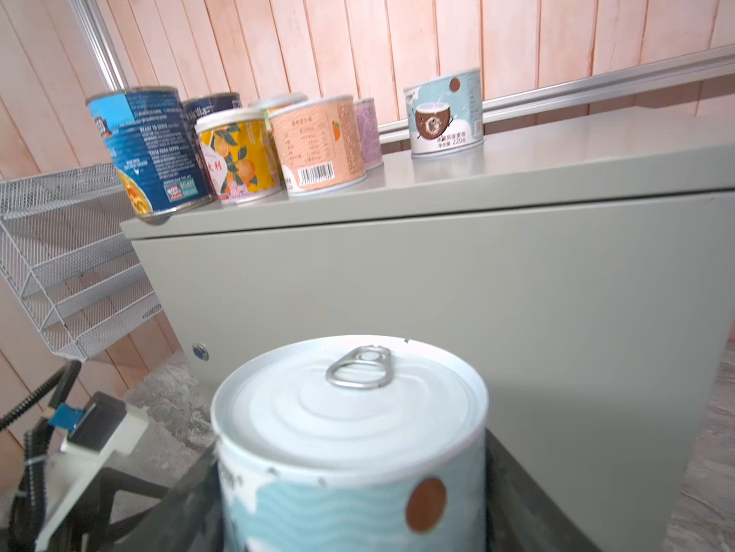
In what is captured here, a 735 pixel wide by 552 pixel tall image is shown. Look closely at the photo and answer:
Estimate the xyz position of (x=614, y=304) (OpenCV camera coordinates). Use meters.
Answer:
(0.148, 0.016, 0.195)

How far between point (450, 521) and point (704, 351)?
216mm

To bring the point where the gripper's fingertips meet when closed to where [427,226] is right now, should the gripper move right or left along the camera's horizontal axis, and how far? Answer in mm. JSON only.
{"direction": "right", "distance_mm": 48}

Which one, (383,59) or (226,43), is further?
(226,43)

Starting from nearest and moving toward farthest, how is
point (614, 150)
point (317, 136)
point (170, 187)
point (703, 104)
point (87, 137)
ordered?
point (614, 150) → point (317, 136) → point (170, 187) → point (703, 104) → point (87, 137)

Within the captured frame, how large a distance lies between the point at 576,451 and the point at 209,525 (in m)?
0.28

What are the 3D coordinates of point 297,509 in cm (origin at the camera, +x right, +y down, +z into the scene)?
(-1.3, 3.9, 5.6)

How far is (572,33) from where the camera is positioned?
1.437ft

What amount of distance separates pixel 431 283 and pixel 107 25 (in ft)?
2.97

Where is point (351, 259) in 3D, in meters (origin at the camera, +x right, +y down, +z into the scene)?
(-0.014, -0.013, 0.253)

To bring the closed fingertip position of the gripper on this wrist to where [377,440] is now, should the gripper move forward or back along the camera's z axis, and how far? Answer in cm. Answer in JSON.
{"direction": "back", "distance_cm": 2.9}

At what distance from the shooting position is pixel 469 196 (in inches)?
7.81

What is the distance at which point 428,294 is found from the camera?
0.24 meters

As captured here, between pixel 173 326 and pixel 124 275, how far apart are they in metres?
0.33

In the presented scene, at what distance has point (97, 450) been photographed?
228 millimetres

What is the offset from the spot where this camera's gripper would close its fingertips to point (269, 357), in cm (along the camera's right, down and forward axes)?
(-2.5, -2.5, 0.1)

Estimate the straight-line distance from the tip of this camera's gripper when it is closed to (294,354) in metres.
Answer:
0.03

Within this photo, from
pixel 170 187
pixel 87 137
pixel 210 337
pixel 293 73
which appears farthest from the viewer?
pixel 87 137

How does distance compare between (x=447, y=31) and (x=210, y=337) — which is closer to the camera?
(x=210, y=337)

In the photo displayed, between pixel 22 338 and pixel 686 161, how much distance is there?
906mm

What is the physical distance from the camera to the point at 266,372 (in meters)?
0.09

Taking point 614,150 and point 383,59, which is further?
point 383,59

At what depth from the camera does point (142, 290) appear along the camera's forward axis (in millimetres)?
654

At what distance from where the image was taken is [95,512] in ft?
0.80

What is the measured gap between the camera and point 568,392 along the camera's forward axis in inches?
9.15

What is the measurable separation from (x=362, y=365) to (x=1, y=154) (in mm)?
818

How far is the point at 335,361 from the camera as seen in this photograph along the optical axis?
9.7cm
